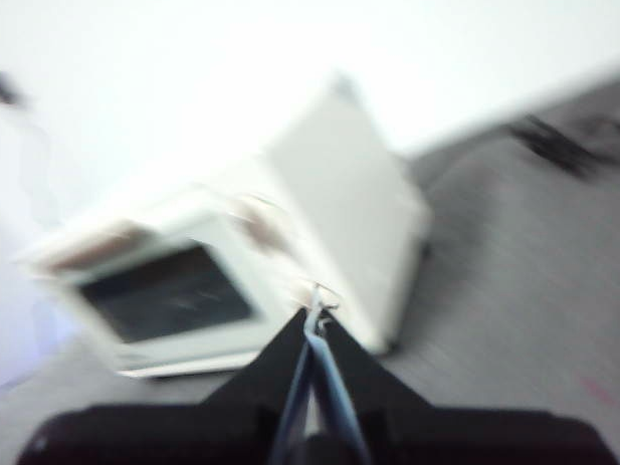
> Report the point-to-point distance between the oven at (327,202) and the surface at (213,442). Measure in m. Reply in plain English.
About 0.289 m apart.
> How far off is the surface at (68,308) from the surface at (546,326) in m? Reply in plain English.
About 0.478 m, straight-line.
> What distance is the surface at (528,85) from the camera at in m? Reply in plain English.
0.672 m.
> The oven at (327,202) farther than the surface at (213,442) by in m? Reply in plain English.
My estimate is 0.284 m.
